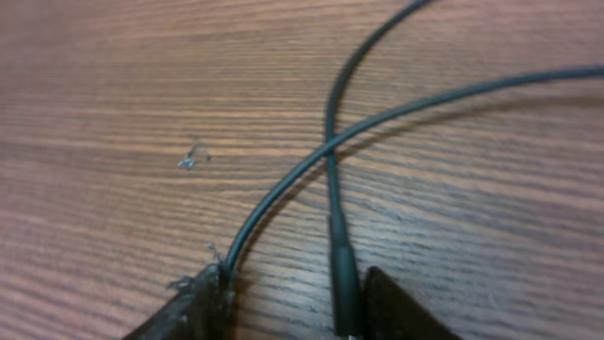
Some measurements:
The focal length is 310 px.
Out of pixel [363, 179] and pixel [241, 97], closest to the camera is pixel [363, 179].
Seen from the camera, pixel [274, 163] lies at a depth of one hundred thirty-one millimetres.
From the camera's viewpoint, the farther of pixel [396, 322] and pixel [220, 144] is pixel [220, 144].
Pixel [96, 139] lies at a distance from pixel [274, 163] of about one hundred two millimetres.
Comparing how far pixel [96, 139] and pixel [396, 194] are from the camera, the farther is pixel [96, 139].
Measured in 3D, the distance from pixel [241, 97] to pixel [220, 144] is twenty-eight millimetres.
